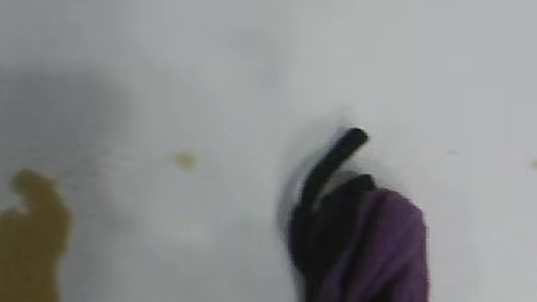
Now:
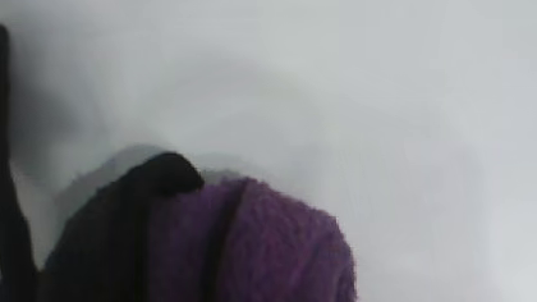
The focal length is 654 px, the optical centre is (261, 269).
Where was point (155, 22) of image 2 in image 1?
[533, 13]
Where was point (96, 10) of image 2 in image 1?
[507, 4]
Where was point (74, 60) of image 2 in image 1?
[492, 24]
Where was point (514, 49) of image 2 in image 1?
out of view
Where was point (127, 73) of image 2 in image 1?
[515, 33]
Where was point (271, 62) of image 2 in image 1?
out of view
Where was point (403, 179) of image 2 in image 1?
out of view
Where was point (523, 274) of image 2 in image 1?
out of view
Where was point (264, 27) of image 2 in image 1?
out of view
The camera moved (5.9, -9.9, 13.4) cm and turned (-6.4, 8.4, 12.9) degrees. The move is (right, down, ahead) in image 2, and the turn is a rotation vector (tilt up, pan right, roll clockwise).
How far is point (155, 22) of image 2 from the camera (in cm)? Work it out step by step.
Same point in image 1: (533, 13)
Lens distortion: small
Without the rotation = (533, 13) rotated by (6.4, -8.4, -12.9) degrees = (367, -107)
Disparity in x = 367 − 155 = 212 px
Pixels from centre = 367 − 261 = 106 px
Depth = (focal length × move right − pixels from centre × move ahead) ÷ disparity = (654 × 5.9 − 106 × 13.4) ÷ 212 = (3858.6 − 1420.4) ÷ 212 = 2438.2 ÷ 212 = 11.5 cm
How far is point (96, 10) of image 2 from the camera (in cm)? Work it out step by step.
Same point in image 1: (507, 4)
Lens distortion: small
Without the rotation = (507, 4) rotated by (6.4, -8.4, -12.9) degrees = (340, -113)
Disparity in x = 340 − 96 = 244 px
Pixels from centre = 340 − 261 = 79 px
Depth = (focal length × move right − pixels from centre × move ahead) ÷ disparity = (654 × 5.9 − 79 × 13.4) ÷ 244 = (3858.6 − 1058.6) ÷ 244 = 2800 ÷ 244 = 11.5 cm
